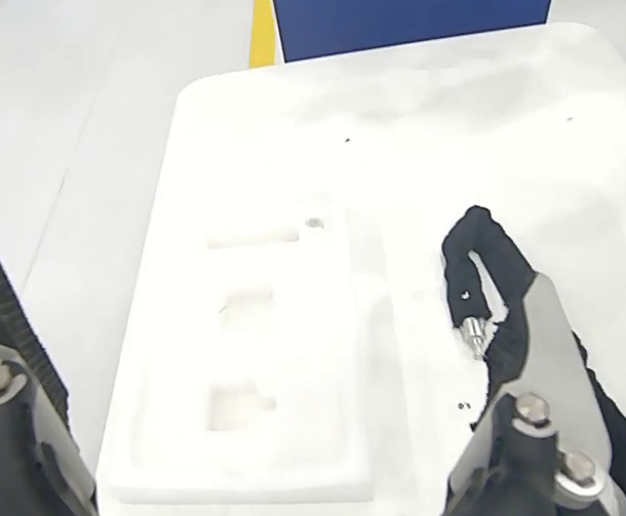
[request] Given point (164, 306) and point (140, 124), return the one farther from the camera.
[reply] point (140, 124)
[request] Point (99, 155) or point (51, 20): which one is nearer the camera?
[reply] point (99, 155)
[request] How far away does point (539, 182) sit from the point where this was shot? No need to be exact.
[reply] 54 cm
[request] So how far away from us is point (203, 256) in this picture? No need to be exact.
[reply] 49 cm
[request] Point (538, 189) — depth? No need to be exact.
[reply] 53 cm
